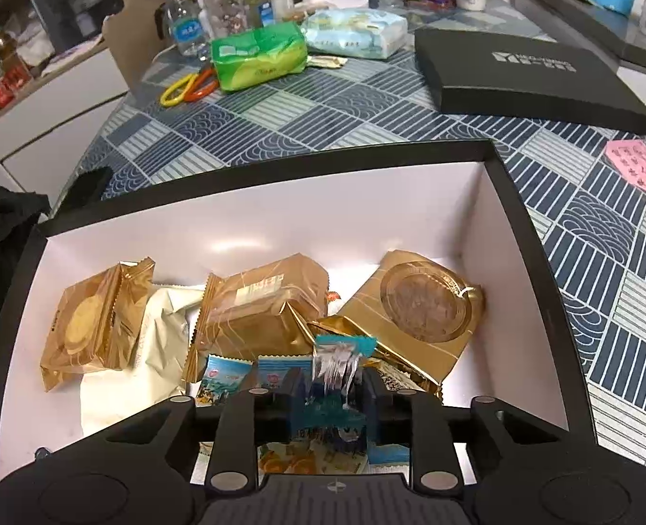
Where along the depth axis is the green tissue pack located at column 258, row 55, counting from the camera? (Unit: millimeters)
Around 433 mm.
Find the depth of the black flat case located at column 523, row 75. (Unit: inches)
Around 13.8 in.
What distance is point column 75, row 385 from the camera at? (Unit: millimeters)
Around 214 mm.
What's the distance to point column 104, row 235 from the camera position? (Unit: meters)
Around 0.217 m.
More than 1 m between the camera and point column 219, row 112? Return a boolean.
False
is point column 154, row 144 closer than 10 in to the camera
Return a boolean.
False
